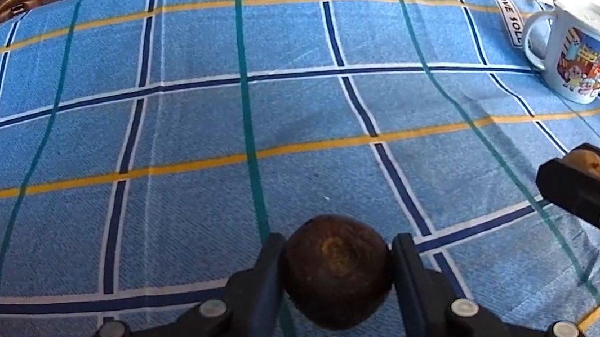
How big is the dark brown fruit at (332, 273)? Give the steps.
Actual size ≈ 3.6 cm
Endpoints: (297, 309), (375, 231)
Apparent size = √((375 − 297)² + (309 − 231)²) = 110 px
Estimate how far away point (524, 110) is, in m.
0.27
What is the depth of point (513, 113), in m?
0.26
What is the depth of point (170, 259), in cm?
14.0
